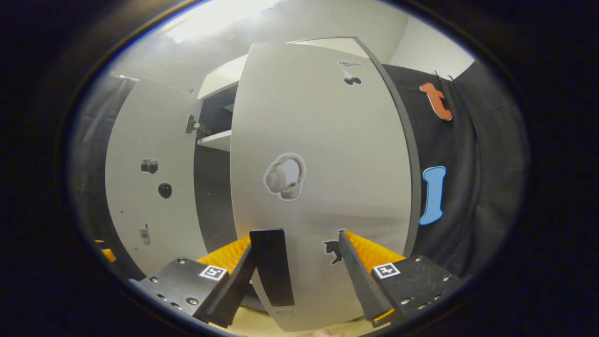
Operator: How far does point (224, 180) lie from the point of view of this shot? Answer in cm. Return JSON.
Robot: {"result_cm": 47.3}
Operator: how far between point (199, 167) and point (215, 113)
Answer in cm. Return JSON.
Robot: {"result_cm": 22.3}
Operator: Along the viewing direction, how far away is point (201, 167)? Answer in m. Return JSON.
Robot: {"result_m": 0.382}
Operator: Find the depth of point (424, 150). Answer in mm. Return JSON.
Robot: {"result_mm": 489}
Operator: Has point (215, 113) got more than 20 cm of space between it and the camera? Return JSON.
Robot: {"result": true}
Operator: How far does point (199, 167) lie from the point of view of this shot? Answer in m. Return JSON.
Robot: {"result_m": 0.373}
